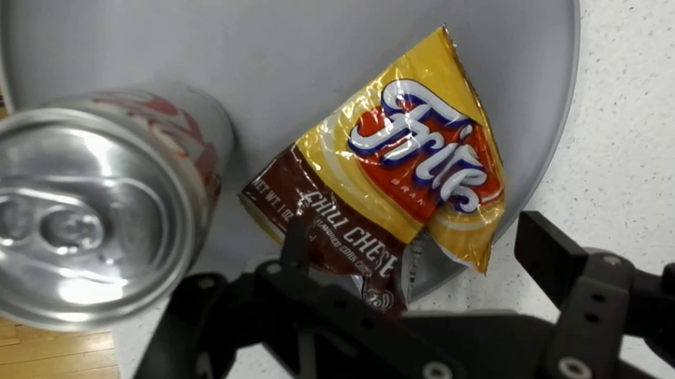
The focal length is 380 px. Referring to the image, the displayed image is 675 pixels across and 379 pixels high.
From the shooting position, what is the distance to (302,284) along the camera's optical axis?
3.98 inches

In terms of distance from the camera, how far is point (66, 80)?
164 millimetres

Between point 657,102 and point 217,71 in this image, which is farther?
point 657,102

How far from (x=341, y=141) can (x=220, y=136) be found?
0.203 feet

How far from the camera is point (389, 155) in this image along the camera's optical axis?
7.39 inches

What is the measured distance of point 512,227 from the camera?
9.70 inches

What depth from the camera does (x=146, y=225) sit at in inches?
3.55

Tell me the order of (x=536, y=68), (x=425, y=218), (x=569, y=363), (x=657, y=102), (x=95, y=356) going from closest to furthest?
(x=569, y=363) → (x=425, y=218) → (x=536, y=68) → (x=657, y=102) → (x=95, y=356)

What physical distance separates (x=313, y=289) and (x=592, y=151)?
226mm

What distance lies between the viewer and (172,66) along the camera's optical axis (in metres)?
0.18

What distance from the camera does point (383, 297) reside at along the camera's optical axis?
18.2cm

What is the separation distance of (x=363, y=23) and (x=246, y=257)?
13.5 cm

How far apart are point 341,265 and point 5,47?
0.17 metres

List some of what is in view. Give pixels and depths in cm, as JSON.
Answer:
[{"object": "chip bag", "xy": [384, 157], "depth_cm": 18.8}, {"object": "plate", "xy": [295, 53], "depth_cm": 18.6}]

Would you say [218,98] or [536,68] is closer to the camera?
[218,98]

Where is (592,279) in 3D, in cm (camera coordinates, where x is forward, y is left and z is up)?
(10.0, -6.5, -2.4)

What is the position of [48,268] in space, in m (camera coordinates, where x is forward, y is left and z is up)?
(0.088, 0.067, -0.019)

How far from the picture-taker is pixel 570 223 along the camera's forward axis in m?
0.26
